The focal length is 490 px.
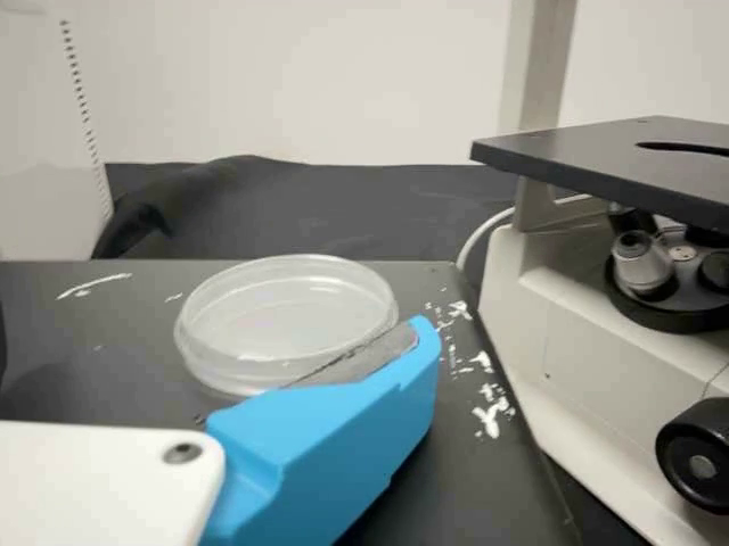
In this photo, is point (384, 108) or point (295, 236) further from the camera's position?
point (384, 108)

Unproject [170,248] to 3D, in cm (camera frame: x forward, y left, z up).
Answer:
(65.1, 25.4, 3.1)

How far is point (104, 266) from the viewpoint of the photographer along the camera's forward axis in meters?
0.290

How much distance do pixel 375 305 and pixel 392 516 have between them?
0.105 metres

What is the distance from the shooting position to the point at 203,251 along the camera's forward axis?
64.6cm

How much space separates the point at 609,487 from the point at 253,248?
49.7 cm

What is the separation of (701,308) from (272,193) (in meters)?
0.736

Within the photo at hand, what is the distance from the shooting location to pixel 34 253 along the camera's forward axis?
0.434m

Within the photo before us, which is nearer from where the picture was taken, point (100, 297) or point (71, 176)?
point (100, 297)

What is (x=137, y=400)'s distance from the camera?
18.8 cm

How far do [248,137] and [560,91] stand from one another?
0.853 m

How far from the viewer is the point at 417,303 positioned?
251 mm

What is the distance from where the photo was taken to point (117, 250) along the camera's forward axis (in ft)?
1.914

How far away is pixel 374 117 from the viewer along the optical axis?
107.2 cm

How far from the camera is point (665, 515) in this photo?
276mm

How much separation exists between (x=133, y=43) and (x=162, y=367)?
1056 millimetres

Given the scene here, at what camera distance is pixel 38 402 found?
7.38 inches

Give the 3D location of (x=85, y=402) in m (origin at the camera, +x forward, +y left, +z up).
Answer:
(0.188, 0.104, -0.049)

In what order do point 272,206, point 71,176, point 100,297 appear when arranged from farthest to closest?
1. point 272,206
2. point 71,176
3. point 100,297

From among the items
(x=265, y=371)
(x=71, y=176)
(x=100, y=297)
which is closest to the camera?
(x=265, y=371)

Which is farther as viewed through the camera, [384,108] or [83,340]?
[384,108]

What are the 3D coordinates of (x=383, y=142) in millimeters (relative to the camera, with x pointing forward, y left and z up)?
(1096, -40, 286)

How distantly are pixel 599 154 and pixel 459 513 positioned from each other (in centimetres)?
20.8
